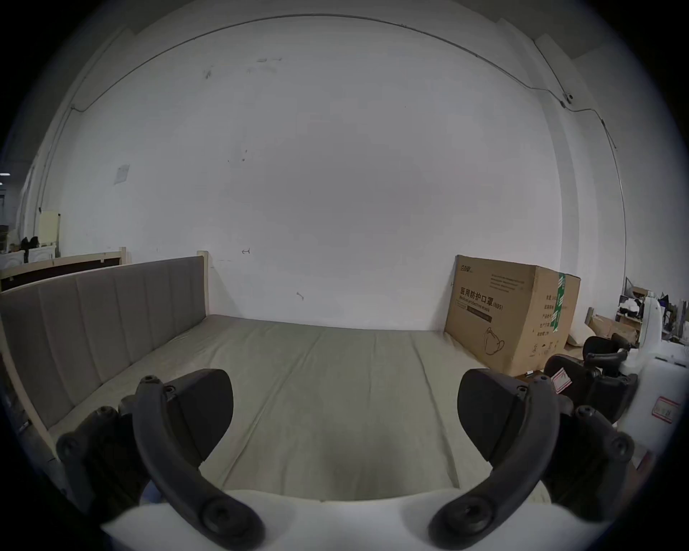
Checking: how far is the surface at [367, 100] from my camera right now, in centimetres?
It's roughly 96.4 centimetres from the lens.
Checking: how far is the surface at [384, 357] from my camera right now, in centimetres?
It's roughly 84.1 centimetres from the lens.
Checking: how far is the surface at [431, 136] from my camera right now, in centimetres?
It's roughly 102.4 centimetres from the lens.
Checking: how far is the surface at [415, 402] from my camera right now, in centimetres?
It's roughly 54.2 centimetres from the lens.
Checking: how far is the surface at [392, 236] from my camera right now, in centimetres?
It's roughly 111.5 centimetres from the lens.
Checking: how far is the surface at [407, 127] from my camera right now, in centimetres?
It's roughly 100.9 centimetres from the lens.
